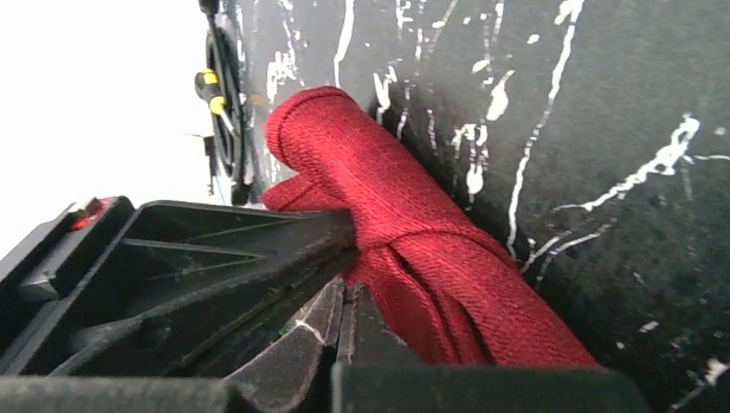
- In three-dimensional space, how far apart are the point at (699, 128) and the point at (103, 375) (inches)?
- 5.3 inches
- Is it the point at (699, 128) or the point at (103, 375) that's farther from the camera?
- the point at (103, 375)
- How far back from the lens is the point at (631, 6) (inches)?
- 3.3 inches
- the depth at the point at (585, 278) (inches)?
- 4.0 inches
- Give me the range from the camera to the point at (45, 140). Report lengths in inches.
- 21.5 inches
